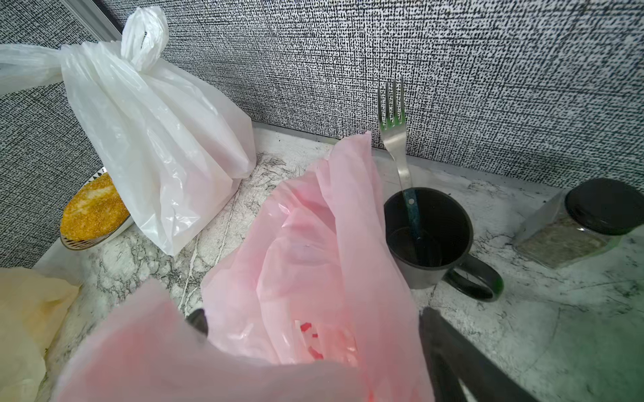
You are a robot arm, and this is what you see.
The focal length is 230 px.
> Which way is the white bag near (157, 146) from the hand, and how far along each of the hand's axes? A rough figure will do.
Should be 0.21 metres to the left, 0.01 metres up and 0.24 metres forward.
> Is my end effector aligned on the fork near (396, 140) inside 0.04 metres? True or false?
False.
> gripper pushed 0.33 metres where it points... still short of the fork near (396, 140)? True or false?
False.
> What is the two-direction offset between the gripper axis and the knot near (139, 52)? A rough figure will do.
About 0.20 metres to the left and 0.11 metres up.
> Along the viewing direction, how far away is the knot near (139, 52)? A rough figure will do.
About 0.25 metres from the camera.
